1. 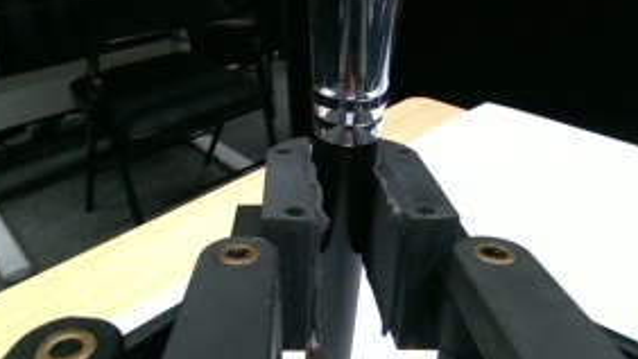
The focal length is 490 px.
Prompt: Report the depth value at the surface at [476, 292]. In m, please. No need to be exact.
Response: 0.07 meters from the camera.

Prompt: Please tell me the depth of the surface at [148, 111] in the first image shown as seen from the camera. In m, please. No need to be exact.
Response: 1.09 meters, roughly.

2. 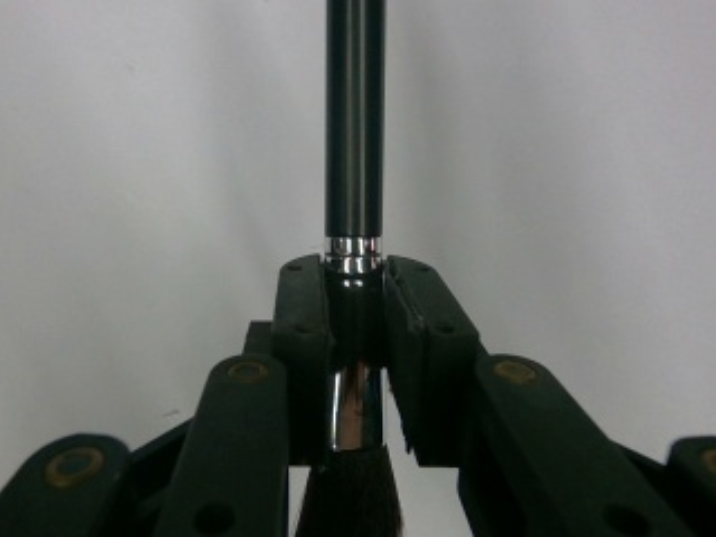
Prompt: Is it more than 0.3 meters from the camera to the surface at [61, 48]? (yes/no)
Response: No.

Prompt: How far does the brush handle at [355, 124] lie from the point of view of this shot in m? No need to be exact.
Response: I'd estimate 0.09 meters.

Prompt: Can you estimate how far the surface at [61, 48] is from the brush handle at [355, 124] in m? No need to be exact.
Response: My estimate is 0.12 meters.

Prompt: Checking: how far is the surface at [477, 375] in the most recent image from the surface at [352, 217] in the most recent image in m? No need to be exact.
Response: I'd say 0.04 meters.

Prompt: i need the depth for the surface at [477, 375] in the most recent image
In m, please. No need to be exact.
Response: 0.07 meters.

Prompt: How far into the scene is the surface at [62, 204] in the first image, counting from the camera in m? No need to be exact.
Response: About 1.46 meters.

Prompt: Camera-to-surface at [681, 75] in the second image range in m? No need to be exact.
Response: 0.17 meters or so.

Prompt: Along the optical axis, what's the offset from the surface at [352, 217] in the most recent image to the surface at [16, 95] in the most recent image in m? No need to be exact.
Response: Estimated 0.05 meters.

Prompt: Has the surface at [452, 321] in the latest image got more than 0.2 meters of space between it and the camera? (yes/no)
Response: No.

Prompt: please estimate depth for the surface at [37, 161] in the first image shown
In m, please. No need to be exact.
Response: 1.67 meters or so.

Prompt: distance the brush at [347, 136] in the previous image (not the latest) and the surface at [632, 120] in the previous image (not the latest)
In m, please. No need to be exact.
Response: Best guess: 0.85 meters.

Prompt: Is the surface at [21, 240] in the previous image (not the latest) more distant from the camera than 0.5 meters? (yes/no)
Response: Yes.

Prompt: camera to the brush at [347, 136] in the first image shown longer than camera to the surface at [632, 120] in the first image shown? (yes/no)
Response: No.

